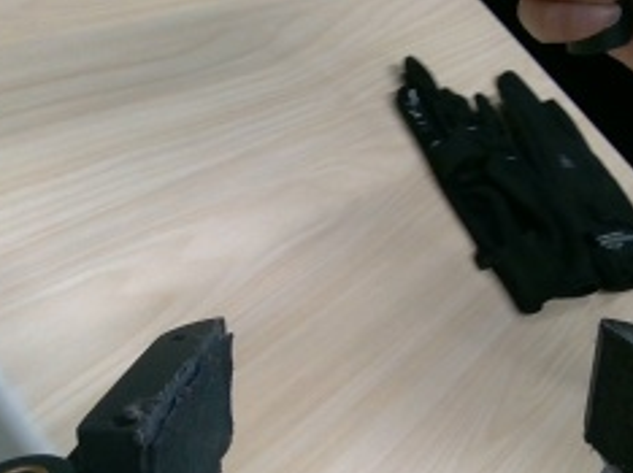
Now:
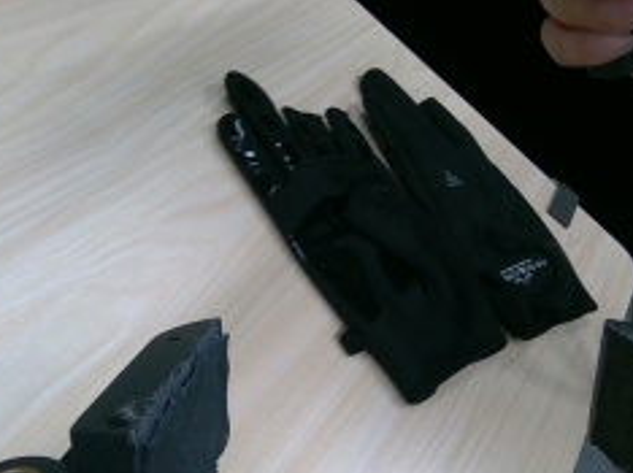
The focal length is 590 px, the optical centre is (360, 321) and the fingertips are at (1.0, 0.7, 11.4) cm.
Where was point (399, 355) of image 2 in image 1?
[517, 276]
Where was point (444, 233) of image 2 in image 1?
[557, 198]
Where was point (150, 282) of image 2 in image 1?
[349, 189]
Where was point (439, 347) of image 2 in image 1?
[549, 277]
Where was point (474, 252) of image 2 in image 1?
[579, 218]
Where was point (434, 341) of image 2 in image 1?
[545, 272]
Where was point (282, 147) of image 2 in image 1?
[442, 114]
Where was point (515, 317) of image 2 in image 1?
[608, 271]
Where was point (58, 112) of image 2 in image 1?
[293, 66]
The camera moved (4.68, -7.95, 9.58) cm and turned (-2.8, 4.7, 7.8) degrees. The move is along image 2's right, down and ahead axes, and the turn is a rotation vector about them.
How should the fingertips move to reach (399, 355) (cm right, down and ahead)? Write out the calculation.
Match in image 1: (517, 276)
Lens distortion: small
Without the rotation = (517, 276) rotated by (2.8, -4.7, -7.8) degrees = (458, 231)
Disparity in y = 231 − 355 = -124 px
Pixels from centre = 231 − 321 = -90 px
Depth = (focal length × move down − pixels from centre × move ahead) ÷ disparity = (590 × (-7.95) − (-90) × 9.58) ÷ (-124) = (-4690.5 − (-862.2)) ÷ (-124) = -3828.3 ÷ (-124) = 30.9 cm
Right of the camera = (x − centre x) × depth ÷ focal length = (399 − 360) × 30.9 ÷ 590 = 2.0 cm
Down from the camera = (y − centre y) × depth ÷ focal length = (355 − 321) × 30.9 ÷ 590 = 1.8 cm
Offset = (right, down, depth) − fingertips = (2.0, 1.8, 30.9) − (1.0, 0.7, 11.4) = (1.0, 1.1, 19.5) cm
Would the fingertips close on that exact spot? no
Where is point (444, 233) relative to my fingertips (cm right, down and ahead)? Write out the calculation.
Match in image 1: (557, 198)
Lens distortion: small
Without the rotation = (557, 198) rotated by (2.8, -4.7, -7.8) degrees = (487, 149)
Disparity in y = 149 − 233 = -84 px
Pixels from centre = 149 − 321 = -172 px
Depth = (focal length × move down − pixels from centre × move ahead) ÷ disparity = (590 × (-7.95) − (-172) × 9.58) ÷ (-84) = (-4690.5 − (-1647.76)) ÷ (-84) = -3042.74 ÷ (-84) = 36.2 cm
Right of the camera = (x − centre x) × depth ÷ focal length = (444 − 360) × 36.2 ÷ 590 = 5.2 cm
Down from the camera = (y − centre y) × depth ÷ focal length = (233 − 321) × 36.2 ÷ 590 = -5.4 cm
Offset = (right, down, depth) − fingertips = (5.2, -5.4, 36.2) − (1.0, 0.7, 11.4) = (4.2, -6.1, 24.8) cm
Would the fingertips close on that exact spot? no
